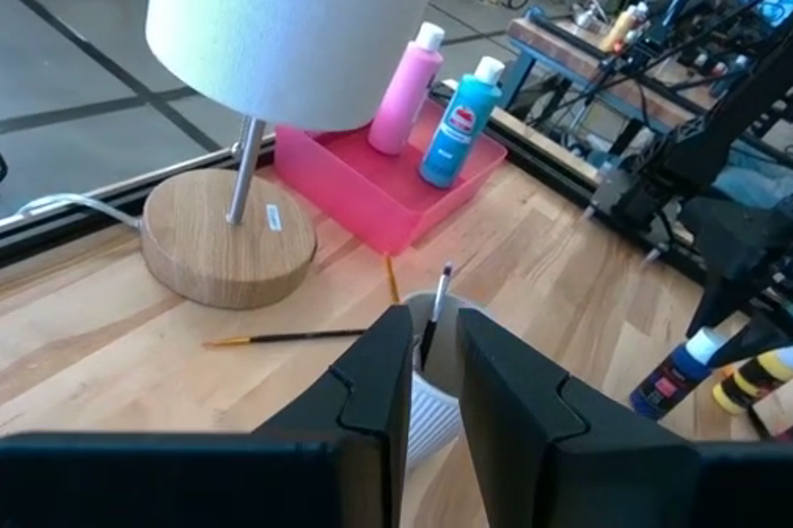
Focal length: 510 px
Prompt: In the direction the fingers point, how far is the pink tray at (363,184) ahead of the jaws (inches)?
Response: 15.0 inches

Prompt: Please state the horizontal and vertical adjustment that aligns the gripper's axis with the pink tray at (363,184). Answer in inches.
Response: 1.3 inches left; 2.1 inches down

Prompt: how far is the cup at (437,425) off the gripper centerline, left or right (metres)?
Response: 0.018 metres right

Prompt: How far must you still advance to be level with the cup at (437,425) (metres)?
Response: 0.138 metres

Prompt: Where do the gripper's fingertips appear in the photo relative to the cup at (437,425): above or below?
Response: above

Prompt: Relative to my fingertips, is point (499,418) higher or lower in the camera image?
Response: lower

